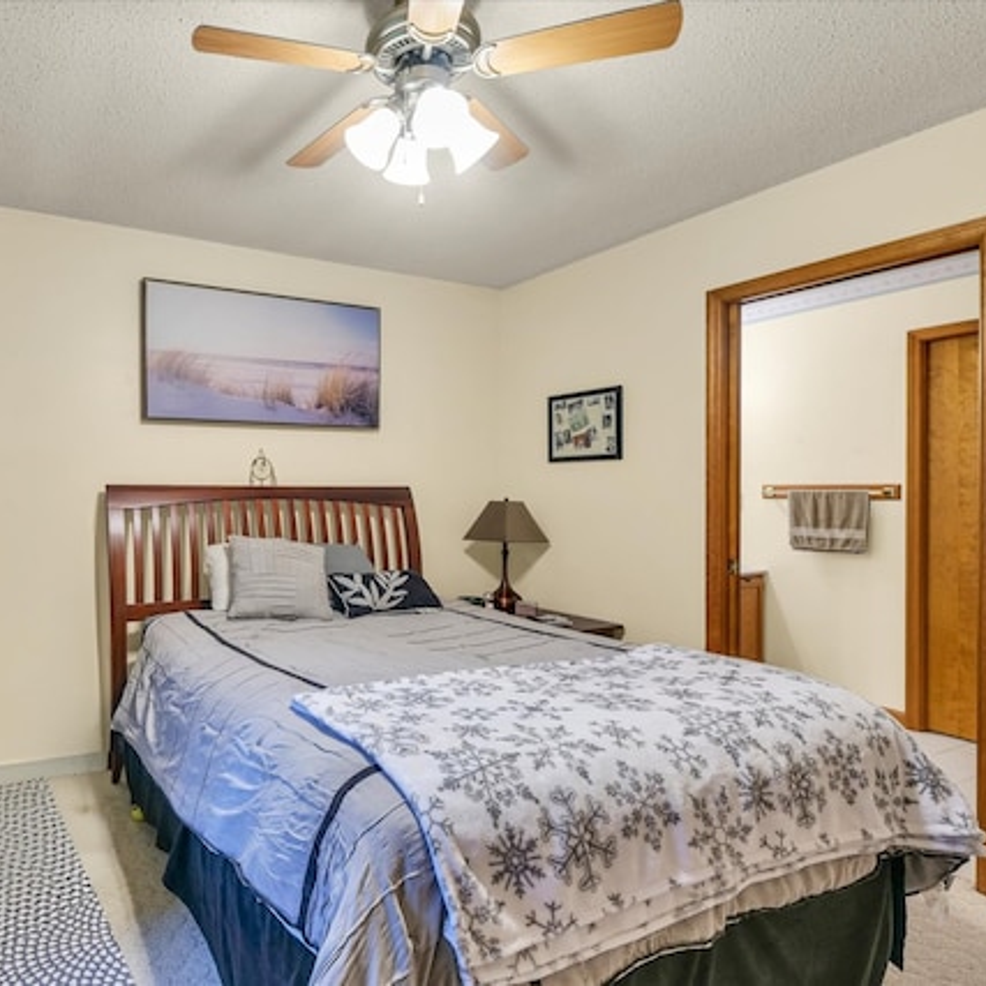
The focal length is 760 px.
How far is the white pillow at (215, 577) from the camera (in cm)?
338.9
